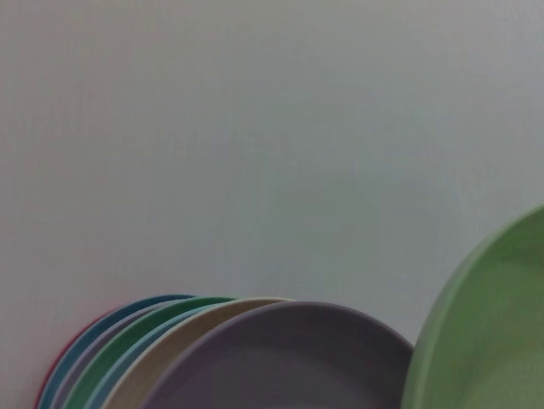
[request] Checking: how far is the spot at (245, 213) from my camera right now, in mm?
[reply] 457 mm
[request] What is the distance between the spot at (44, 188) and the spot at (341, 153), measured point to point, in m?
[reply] 0.254 m
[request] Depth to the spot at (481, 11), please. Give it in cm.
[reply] 55.2 cm
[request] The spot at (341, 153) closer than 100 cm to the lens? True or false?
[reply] true
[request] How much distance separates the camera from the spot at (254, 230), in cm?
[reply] 45.8 cm
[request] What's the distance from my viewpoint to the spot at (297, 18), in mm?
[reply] 489 mm
